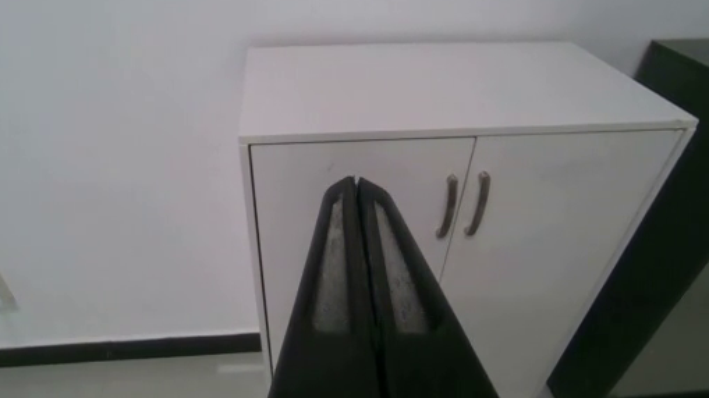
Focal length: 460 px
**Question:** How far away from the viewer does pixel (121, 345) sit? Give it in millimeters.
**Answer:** 974mm

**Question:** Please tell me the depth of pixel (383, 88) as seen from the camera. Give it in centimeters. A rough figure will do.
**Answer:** 54cm

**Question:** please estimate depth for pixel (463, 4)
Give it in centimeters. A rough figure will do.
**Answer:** 66cm

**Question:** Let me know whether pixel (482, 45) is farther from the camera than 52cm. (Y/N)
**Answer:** Y

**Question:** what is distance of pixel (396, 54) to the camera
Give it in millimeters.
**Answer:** 631mm

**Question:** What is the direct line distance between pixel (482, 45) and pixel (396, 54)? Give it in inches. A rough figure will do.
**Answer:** 6in

